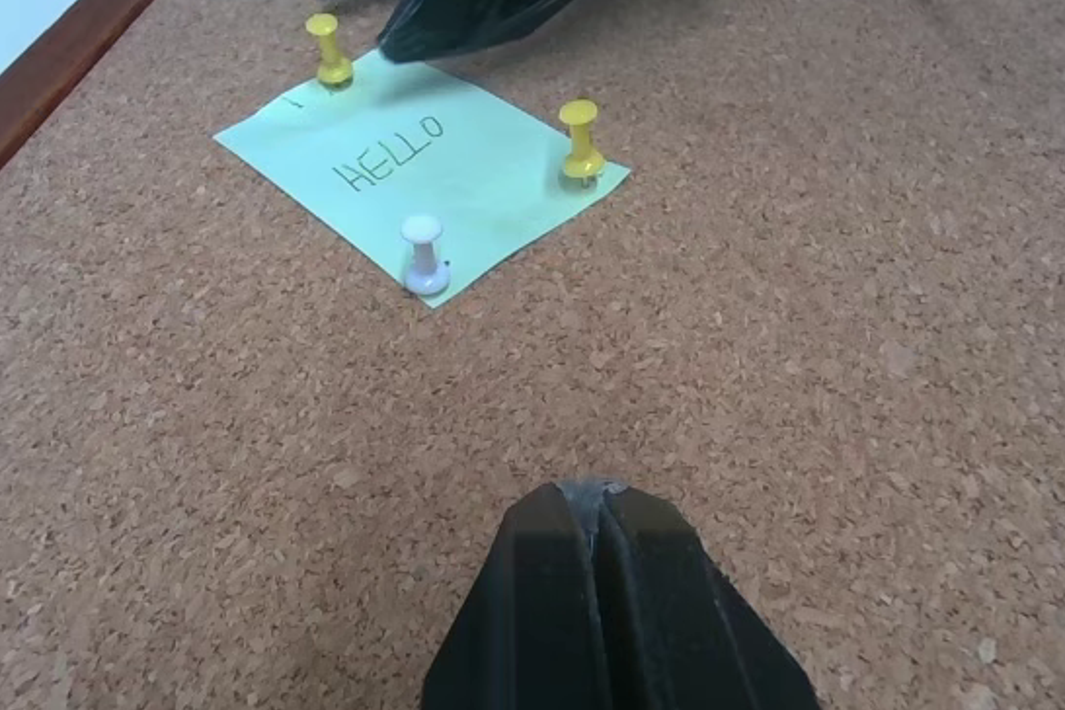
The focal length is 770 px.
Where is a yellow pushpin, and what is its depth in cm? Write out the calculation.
Location: (334, 73)
Edges: (323, 14), (338, 87)
Span in pixels = sqrt((338 - 323)^2 + (87 - 14)^2) = 75 px
True span ≈ 1.7 cm
Depth = focal length * true span / span in pixels = 770 * 1.7 / 75 = 17.5 cm
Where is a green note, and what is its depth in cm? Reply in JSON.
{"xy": [412, 141], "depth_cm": 16.2}
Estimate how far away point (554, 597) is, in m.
0.07
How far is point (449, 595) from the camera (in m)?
0.10
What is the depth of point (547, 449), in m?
0.12
